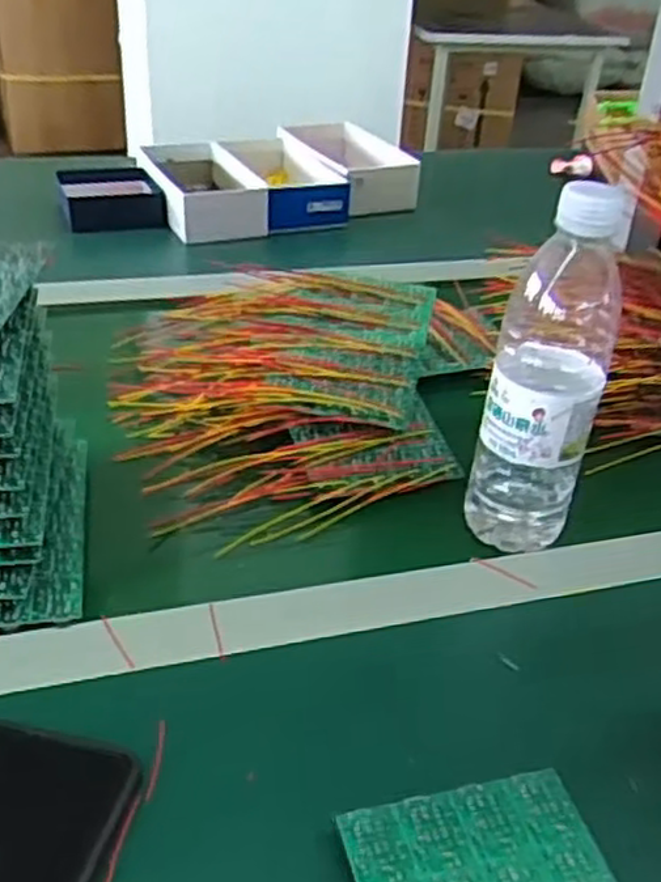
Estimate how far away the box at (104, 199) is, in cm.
93.3
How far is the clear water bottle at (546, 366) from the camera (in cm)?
50.4
